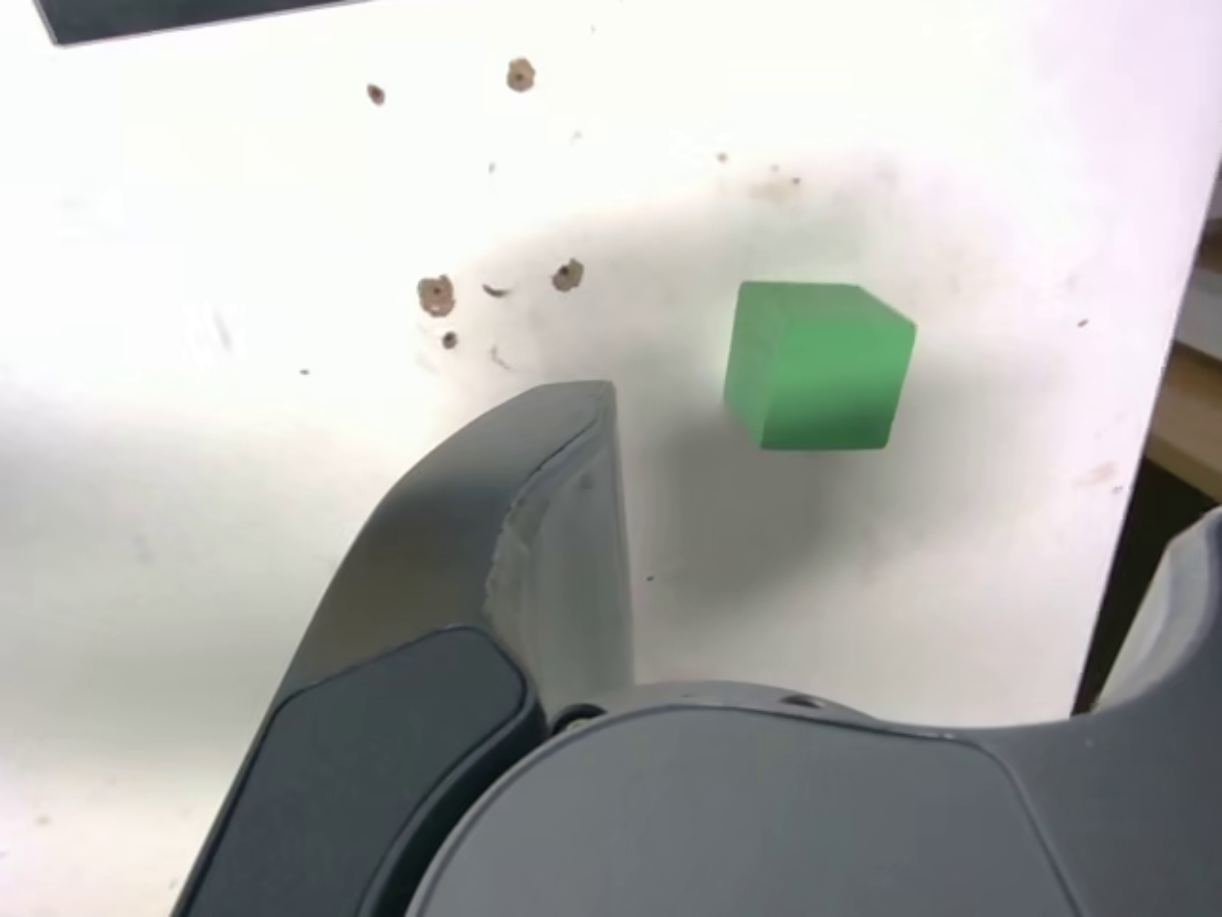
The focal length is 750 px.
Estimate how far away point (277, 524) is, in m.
0.253
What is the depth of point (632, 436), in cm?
25.5
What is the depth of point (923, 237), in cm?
23.5
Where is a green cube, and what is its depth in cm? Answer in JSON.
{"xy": [821, 352], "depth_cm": 20.4}
